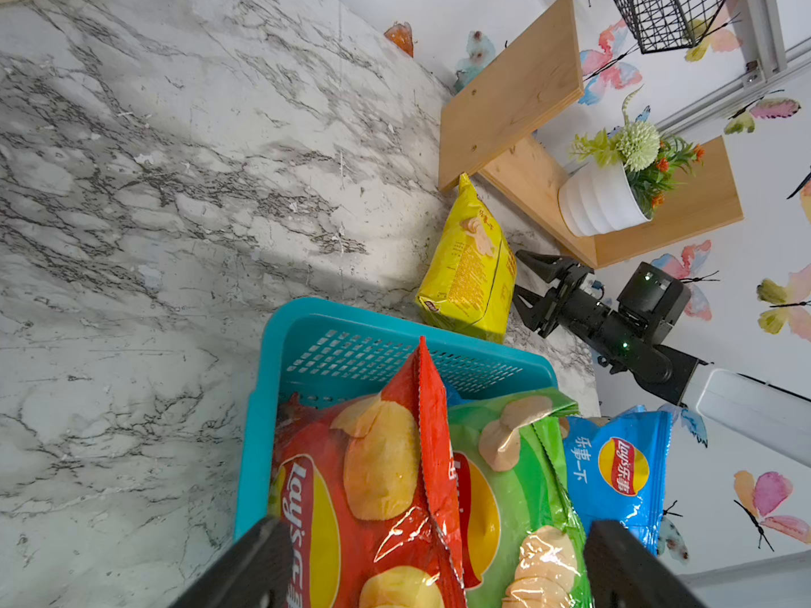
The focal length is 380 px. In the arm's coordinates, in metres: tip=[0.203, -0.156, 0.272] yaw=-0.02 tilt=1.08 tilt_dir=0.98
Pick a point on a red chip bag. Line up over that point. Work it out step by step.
Red chip bag: pixel (362, 491)
Going straight down, the gripper lands at: (247, 509)
Error right in the image: about 0.028 m
Error up in the image: about 0.008 m
Image right, in the arm's axes = (cos(yaw), sin(yaw)) = (cos(-0.02), sin(-0.02)) = (1.000, -0.020)
Image up, in the arm's axes = (-sin(yaw), cos(yaw)) = (0.020, 1.000)
Move = error right * image right + error up * image up = 0.028 * (1.000, -0.020) + 0.008 * (0.020, 1.000) = (0.028, 0.007) m
New position = tip + move = (0.203, -0.156) + (0.028, 0.007) = (0.231, -0.149) m
Distance to move = sqrt(0.028^2 + 0.007^2) = 0.029 m
Lined up before the move (within 0.02 m)? 0.029 >= 0.02, so no
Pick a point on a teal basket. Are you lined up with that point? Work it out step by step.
Teal basket: pixel (335, 351)
Going straight down, the gripper lands at: (247, 509)
Error right in the image: about 0.078 m
Error up in the image: about 0.103 m
Image right, in the arm's axes = (cos(yaw), sin(yaw)) = (cos(-0.02), sin(-0.02)) = (1.000, -0.020)
Image up, in the arm's axes = (-sin(yaw), cos(yaw)) = (0.020, 1.000)
Move = error right * image right + error up * image up = 0.078 * (1.000, -0.020) + 0.103 * (0.020, 1.000) = (0.080, 0.101) m
New position = tip + move = (0.203, -0.156) + (0.080, 0.101) = (0.283, -0.055) m
Distance to move = sqrt(0.080^2 + 0.101^2) = 0.129 m
Lined up (within 0.02 m)? 0.129 >= 0.02, so no
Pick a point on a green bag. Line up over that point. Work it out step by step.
Green bag: pixel (525, 581)
Going straight down, the gripper lands at: (247, 509)
Error right in the image: about 0.144 m
Error up in the image: about -0.040 m
Image right, in the arm's axes = (cos(yaw), sin(yaw)) = (cos(-0.02), sin(-0.02)) = (1.000, -0.020)
Image up, in the arm's axes = (-sin(yaw), cos(yaw)) = (0.020, 1.000)
Move = error right * image right + error up * image up = 0.144 * (1.000, -0.020) + (-0.040) * (0.020, 1.000) = (0.143, -0.043) m
New position = tip + move = (0.203, -0.156) + (0.143, -0.043) = (0.346, -0.199) m
Distance to move = sqrt(0.143^2 + (-0.043)^2) = 0.149 m
Lined up before the move (within 0.02 m)? 0.149 >= 0.02, so no
